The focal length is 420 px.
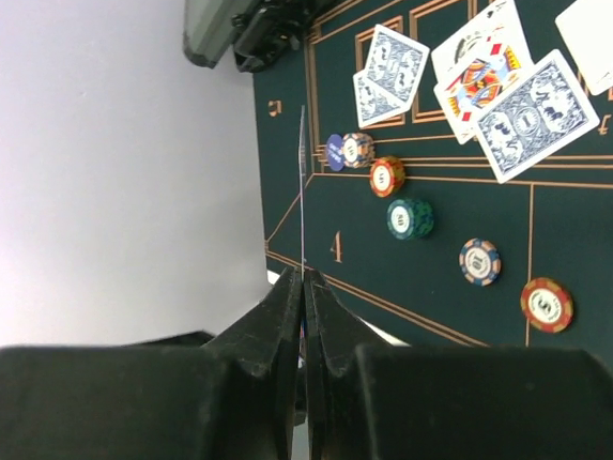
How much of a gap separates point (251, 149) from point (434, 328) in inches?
21.11

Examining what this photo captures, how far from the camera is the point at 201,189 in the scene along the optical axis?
803 millimetres

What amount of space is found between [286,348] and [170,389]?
0.05 meters

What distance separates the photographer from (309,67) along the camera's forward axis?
0.59 m

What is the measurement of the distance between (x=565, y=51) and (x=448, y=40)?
11.0 cm

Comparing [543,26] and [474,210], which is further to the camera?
[474,210]

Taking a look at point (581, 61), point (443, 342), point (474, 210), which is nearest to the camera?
point (581, 61)

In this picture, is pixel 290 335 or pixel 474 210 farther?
pixel 474 210

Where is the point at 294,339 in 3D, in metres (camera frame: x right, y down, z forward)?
(-0.002, 0.022, 0.084)

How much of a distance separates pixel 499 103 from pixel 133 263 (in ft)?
2.15

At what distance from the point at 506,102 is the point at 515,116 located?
1.4cm

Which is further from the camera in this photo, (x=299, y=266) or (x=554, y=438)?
(x=299, y=266)

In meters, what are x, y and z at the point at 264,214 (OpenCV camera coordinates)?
(-0.080, -0.030, 0.816)

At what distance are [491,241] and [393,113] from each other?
0.566 feet

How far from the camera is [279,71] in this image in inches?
26.49

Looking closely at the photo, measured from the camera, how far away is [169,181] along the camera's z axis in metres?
0.77

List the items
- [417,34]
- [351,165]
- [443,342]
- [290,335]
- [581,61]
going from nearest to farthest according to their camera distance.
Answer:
[290,335] < [581,61] < [417,34] < [443,342] < [351,165]

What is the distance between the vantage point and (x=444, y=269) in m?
0.41

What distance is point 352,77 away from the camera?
19.79 inches

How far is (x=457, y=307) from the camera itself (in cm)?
40.8

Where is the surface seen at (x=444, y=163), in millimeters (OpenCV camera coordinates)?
(130, -63, 395)

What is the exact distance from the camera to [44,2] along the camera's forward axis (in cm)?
64.3

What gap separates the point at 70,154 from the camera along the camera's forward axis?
2.265 ft
